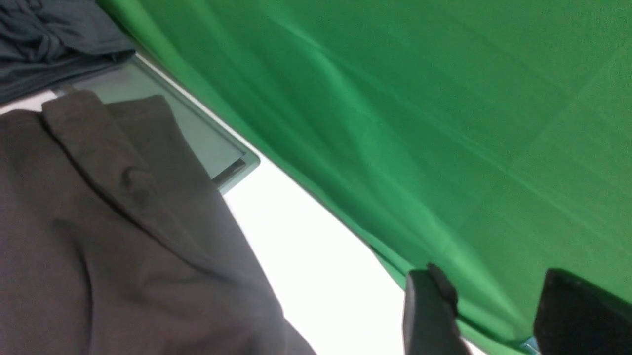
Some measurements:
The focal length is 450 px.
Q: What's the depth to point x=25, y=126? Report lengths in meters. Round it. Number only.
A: 0.47
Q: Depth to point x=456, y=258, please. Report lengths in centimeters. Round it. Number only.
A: 50
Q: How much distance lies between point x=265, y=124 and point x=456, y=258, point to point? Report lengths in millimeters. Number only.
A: 272
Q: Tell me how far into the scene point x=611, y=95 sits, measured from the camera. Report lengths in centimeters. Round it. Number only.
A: 34
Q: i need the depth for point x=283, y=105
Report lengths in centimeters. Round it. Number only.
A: 51
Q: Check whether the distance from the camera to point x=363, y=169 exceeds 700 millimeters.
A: no
